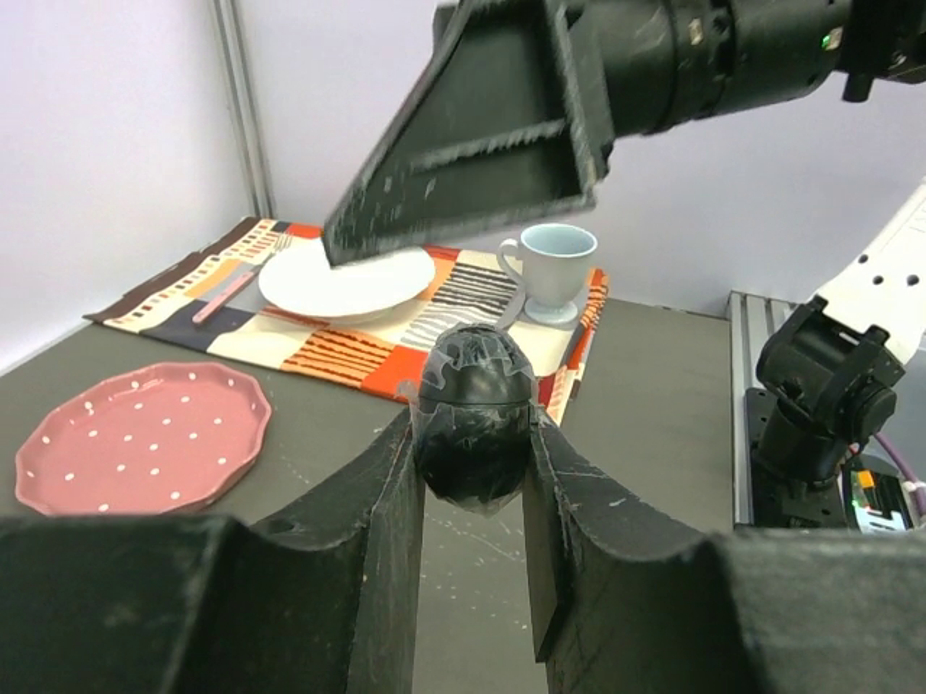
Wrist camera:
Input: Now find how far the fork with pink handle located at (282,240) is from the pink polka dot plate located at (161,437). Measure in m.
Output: 0.411m
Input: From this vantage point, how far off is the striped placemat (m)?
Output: 0.614m
